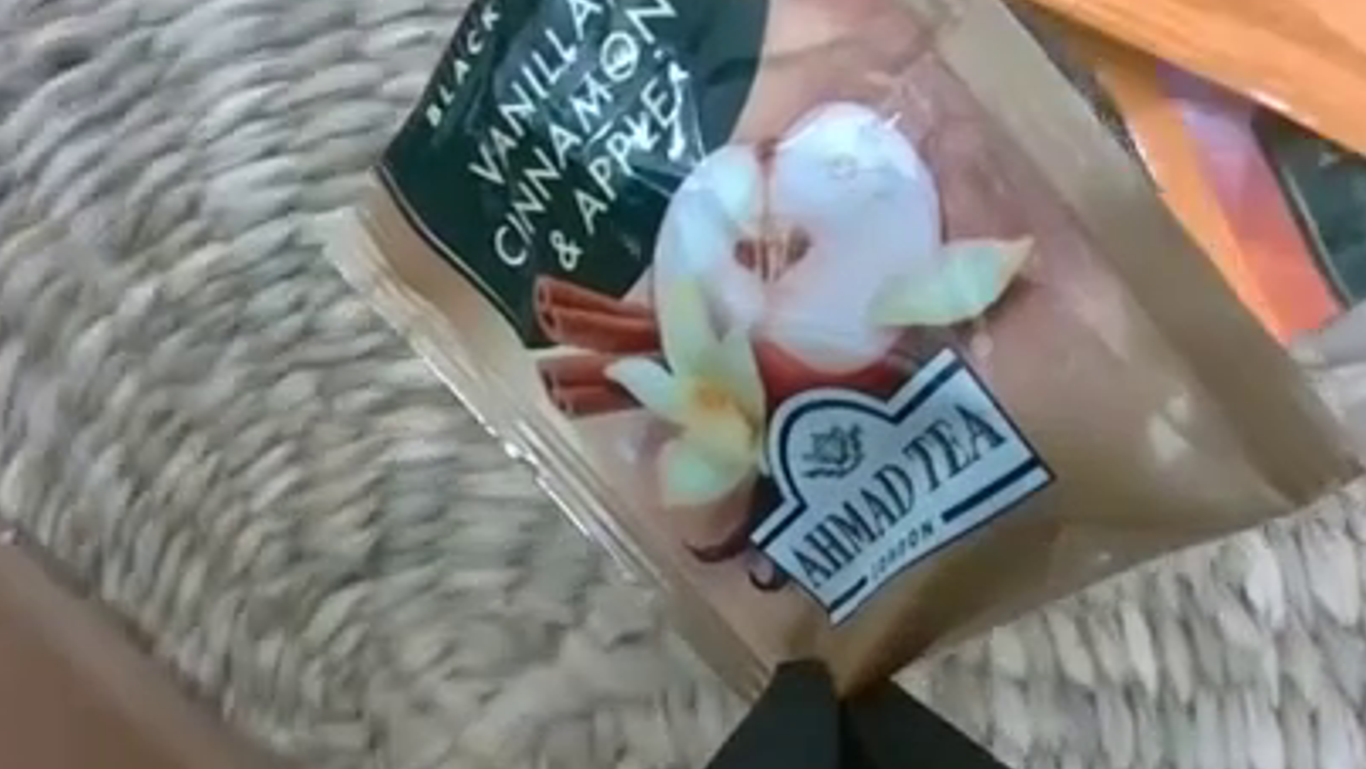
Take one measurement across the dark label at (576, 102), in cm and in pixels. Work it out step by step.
Actual size ≈ 2.6 cm
Opposite edges: (455, 34), (688, 165)
Apparent size = √((688 - 455)² + (165 - 34)²) = 267 px
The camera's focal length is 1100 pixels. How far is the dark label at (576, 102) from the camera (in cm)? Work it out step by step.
Distance = focal length · actual size / apparent size = 1100 · 2.6 / 267 = 10.7 cm
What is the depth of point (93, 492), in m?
0.160
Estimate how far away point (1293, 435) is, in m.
0.092
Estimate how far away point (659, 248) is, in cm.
10.2
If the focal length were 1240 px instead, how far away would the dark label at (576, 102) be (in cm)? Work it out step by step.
Distance = focal length · actual size / apparent size = 1240 · 2.6 / 267 = 12.1 cm
